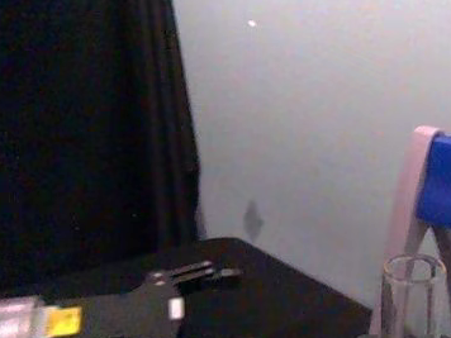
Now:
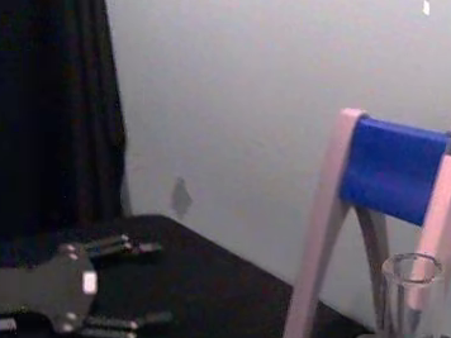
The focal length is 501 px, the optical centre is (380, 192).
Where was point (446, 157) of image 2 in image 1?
out of view
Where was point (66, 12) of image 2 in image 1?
[143, 49]
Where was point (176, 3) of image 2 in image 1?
[244, 32]
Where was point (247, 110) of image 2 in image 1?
[315, 132]
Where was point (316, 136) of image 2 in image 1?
[385, 154]
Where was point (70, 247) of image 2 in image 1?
[157, 274]
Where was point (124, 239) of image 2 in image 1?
[206, 265]
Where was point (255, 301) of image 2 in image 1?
[330, 322]
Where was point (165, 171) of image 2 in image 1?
[237, 195]
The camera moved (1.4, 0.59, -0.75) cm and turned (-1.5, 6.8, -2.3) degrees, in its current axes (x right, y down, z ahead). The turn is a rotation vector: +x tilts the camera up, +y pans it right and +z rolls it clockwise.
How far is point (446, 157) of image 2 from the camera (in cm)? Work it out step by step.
Same point in image 1: out of view, so can't triangulate
Depth by eye ≈ 31.1 cm
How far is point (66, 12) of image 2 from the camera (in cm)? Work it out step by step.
Same point in image 1: (143, 49)
Lens distortion: too large to triangulate
Depth by eye ≈ 83.8 cm
